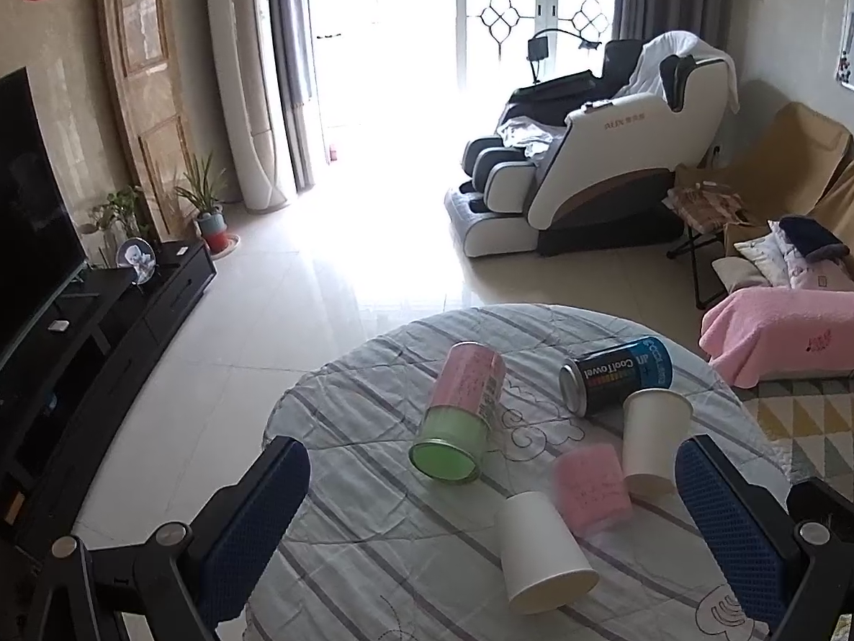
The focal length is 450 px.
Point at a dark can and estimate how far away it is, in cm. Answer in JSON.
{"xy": [597, 381], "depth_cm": 41.8}
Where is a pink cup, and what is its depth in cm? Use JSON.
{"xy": [592, 498], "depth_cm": 32.8}
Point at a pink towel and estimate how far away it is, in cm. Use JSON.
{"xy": [760, 332], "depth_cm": 79.4}
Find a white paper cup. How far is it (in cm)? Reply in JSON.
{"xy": [549, 569], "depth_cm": 26.5}
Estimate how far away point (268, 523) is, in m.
0.081
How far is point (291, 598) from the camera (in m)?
0.286
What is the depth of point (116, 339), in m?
1.161
